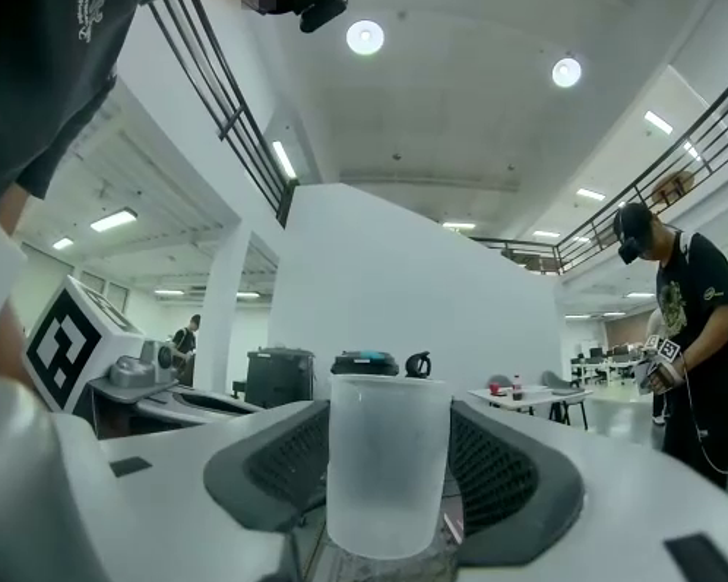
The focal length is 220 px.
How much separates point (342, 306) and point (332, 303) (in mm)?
136

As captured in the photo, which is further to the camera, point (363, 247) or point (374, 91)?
point (374, 91)

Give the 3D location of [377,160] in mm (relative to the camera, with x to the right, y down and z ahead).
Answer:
(317, -3506, 5445)

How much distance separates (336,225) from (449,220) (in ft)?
18.392

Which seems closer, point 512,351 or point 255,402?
point 255,402

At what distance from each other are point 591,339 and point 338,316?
746.8 cm

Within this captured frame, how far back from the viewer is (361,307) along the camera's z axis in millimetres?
2652

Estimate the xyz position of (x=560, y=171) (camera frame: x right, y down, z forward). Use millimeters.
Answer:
(4511, -2866, 3664)

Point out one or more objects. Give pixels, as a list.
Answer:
- cup [388,462]

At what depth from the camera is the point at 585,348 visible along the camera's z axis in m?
4.619

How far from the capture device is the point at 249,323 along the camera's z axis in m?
5.045

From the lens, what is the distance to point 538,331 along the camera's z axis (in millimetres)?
2443

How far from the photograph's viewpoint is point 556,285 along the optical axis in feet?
13.045

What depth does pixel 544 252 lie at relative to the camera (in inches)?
174.34

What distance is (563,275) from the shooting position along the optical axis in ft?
12.196

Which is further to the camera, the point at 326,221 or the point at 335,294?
the point at 326,221

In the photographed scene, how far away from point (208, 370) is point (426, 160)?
6.252 meters

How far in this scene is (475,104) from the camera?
11.548 ft
